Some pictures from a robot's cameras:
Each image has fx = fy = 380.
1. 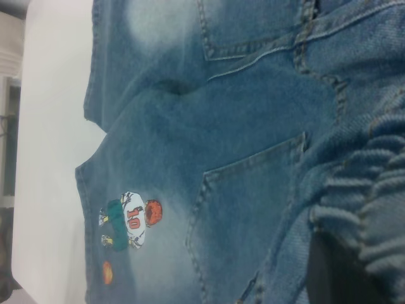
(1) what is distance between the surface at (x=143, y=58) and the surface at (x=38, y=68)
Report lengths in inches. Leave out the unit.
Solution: 17.5
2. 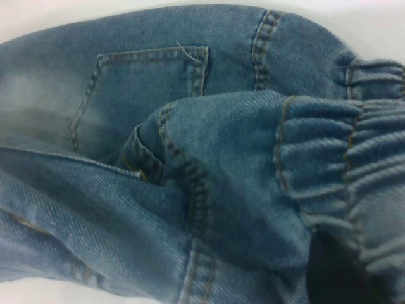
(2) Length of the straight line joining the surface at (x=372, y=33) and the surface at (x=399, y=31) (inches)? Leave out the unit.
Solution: 0.6
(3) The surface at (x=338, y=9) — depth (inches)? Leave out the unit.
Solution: 9.6
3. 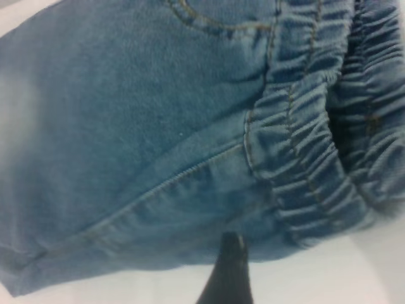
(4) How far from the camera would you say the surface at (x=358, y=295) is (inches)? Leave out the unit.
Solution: 8.8
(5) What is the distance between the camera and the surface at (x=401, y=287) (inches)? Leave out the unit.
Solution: 8.3
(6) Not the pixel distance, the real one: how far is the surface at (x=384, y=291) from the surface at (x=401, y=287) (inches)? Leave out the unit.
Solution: 0.4
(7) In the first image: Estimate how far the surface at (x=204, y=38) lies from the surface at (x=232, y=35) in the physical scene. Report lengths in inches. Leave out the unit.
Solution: 1.4
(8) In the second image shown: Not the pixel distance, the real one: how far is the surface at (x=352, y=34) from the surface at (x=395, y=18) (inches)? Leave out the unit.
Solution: 1.0
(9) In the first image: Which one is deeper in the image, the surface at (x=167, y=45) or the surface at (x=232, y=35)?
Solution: surface at (x=167, y=45)
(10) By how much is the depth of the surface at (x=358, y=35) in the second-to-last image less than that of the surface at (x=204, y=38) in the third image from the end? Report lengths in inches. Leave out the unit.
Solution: 3.8
